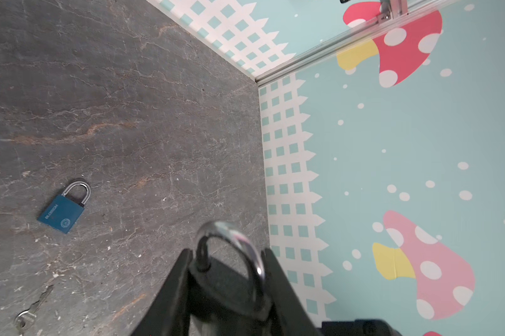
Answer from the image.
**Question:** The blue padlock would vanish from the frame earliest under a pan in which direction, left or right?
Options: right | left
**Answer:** right

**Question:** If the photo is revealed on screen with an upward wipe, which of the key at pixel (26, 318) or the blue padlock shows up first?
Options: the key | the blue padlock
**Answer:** the key

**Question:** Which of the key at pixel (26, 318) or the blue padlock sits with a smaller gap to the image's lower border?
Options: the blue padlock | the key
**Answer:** the key

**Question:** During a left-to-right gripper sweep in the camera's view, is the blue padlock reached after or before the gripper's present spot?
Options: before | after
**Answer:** before

